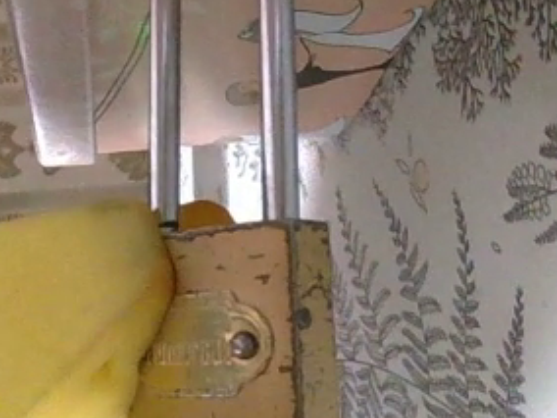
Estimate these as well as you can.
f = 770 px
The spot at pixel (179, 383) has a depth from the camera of 0.085 m.
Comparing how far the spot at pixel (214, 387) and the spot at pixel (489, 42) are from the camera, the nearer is the spot at pixel (214, 387).
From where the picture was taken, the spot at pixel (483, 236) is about 0.150 m away.
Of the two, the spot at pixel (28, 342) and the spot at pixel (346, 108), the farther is the spot at pixel (346, 108).
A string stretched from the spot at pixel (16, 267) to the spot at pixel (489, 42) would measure 0.097 m.
